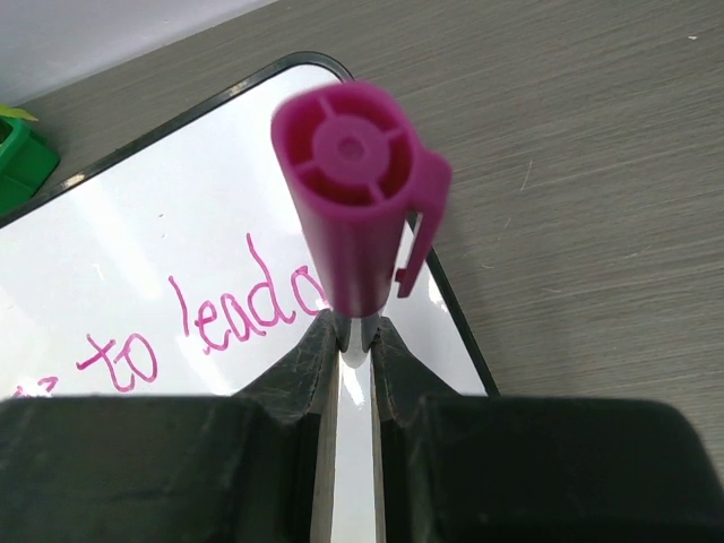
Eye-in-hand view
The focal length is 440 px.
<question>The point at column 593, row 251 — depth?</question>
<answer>30.8 centimetres</answer>
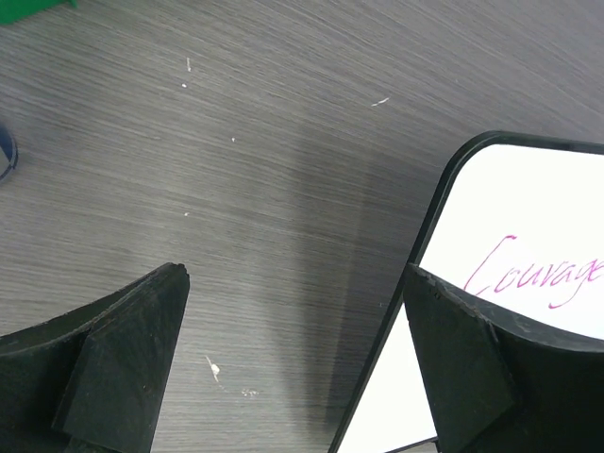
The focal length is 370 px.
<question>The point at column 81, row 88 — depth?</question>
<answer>26.2 centimetres</answer>
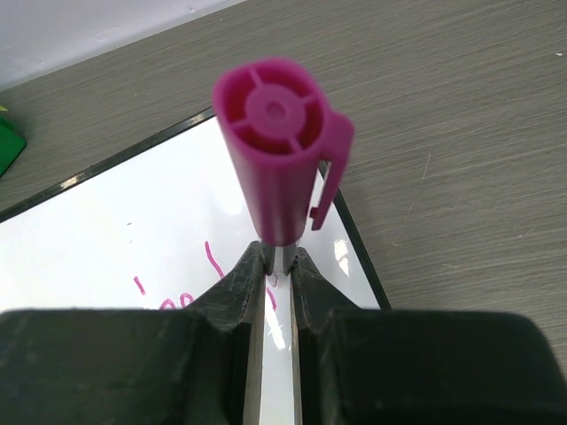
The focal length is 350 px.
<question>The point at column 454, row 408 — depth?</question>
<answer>2.9 centimetres</answer>
